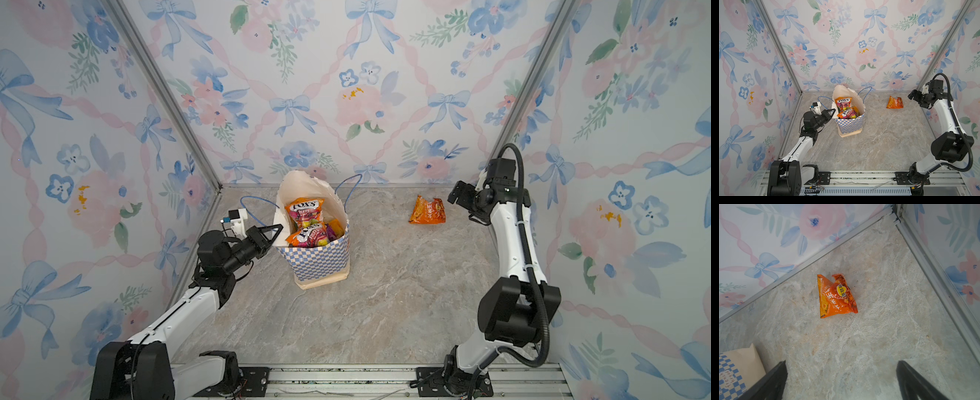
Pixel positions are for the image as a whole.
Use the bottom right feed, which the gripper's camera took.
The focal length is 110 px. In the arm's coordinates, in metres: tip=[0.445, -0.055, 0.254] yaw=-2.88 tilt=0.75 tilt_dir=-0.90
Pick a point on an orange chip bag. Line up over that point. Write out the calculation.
Orange chip bag: pixel (837, 297)
Where the gripper would land: (868, 340)
Offset right in the image ≈ -0.066 m
Offset up in the image ≈ 0.107 m
Image right, in the arm's axes = (cos(yaw), sin(yaw)) = (cos(-2.88), sin(-2.88)) = (-0.966, -0.259)
Image up, in the arm's axes = (-sin(yaw), cos(yaw)) = (0.259, -0.966)
Move = offset right × image right + offset up × image up = -0.066 × (-0.966, -0.259) + 0.107 × (0.259, -0.966) = (0.091, -0.086) m
Goal = tip + move = (0.445, -0.055) + (0.091, -0.086) = (0.536, -0.141) m
Distance to move = √(0.091² + (-0.086)²) = 0.125 m
Already lined up (within 0.02 m)? 0.125 ≥ 0.02, so no
